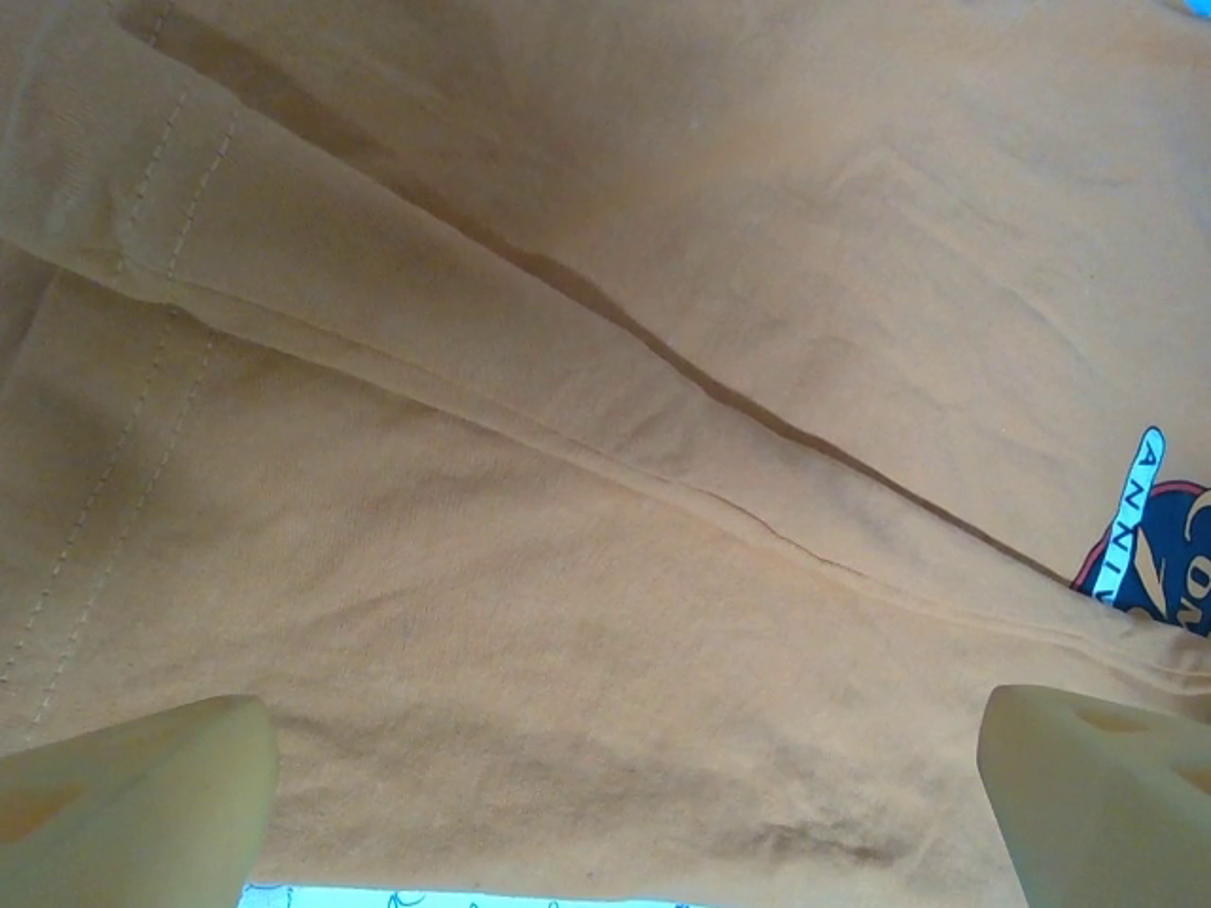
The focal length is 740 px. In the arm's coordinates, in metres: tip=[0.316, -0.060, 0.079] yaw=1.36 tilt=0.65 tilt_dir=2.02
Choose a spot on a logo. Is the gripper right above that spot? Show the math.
Logo: at (1151, 558)
Spot straight below the gripper: (457, 607)
Gap right in the picture ≈ 0.281 m
Gap up in the picture ≈ -0.025 m (as if seen from straight overhead; perspective puts the point's pixel above the landing spot)
Picture right, in the arm's axes = (cos(yaw), sin(yaw)) = (cos(1.36), sin(1.36)) = (0.209, 0.978)
Picture up, in the arm's axes = (-sin(yaw), cos(yaw)) = (-0.978, 0.209)
Move = gap right · picture right + gap up · picture up = 0.281 · (0.209, 0.978) + (-0.025) · (-0.978, 0.209) = (0.083, 0.270) m
Target = tip + move = (0.316, -0.060) + (0.083, 0.270) = (0.399, 0.210) m
Length of the move = √(0.083² + 0.270²) = 0.282 m
Lined up (within 0.02 m)? 0.282 ≥ 0.02, so no
